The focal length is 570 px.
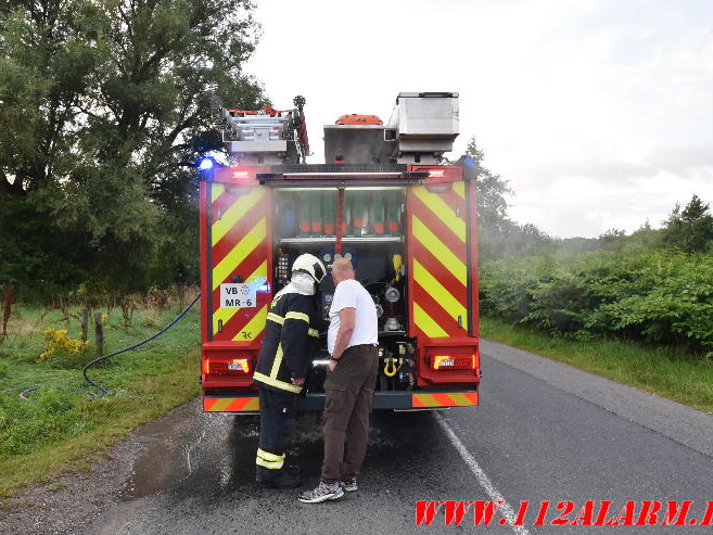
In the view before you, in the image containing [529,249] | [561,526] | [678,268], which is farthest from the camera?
[529,249]

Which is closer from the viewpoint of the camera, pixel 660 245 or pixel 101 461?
pixel 101 461

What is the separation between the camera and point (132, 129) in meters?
21.1

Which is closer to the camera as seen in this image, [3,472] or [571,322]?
[3,472]

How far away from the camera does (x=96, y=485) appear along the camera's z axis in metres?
4.54

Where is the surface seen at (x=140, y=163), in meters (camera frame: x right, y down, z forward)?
(-7.61, -3.68, 20.34)

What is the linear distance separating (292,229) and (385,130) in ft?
6.58

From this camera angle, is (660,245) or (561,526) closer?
(561,526)

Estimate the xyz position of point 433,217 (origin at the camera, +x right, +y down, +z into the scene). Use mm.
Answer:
(682, -442, 5067)

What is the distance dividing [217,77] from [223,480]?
20.3m

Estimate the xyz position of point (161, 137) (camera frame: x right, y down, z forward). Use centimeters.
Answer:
(-756, -504, 2231)

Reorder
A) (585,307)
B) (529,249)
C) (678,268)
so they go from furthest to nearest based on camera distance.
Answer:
(529,249), (585,307), (678,268)

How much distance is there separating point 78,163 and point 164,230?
3718 mm

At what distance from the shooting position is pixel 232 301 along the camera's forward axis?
197 inches

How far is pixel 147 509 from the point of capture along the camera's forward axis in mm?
4088

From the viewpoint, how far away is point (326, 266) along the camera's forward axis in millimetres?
5707

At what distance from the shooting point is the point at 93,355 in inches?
372

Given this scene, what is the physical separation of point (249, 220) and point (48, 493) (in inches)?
103

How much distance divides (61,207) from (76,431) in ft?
44.4

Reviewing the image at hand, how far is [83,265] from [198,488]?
765 inches

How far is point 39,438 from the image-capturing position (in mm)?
5590

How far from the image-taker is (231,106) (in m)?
22.4

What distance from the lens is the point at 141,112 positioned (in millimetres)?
20966
